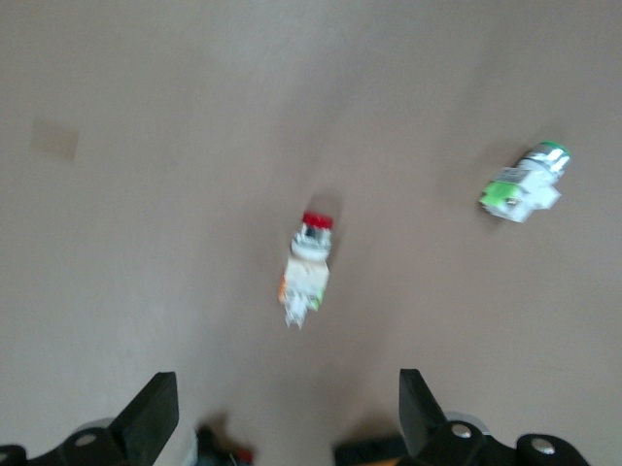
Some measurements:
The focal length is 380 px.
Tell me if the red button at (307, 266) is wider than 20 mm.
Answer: yes
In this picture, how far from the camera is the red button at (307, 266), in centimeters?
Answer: around 27.1 cm
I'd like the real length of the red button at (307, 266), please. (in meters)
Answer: around 0.087 m
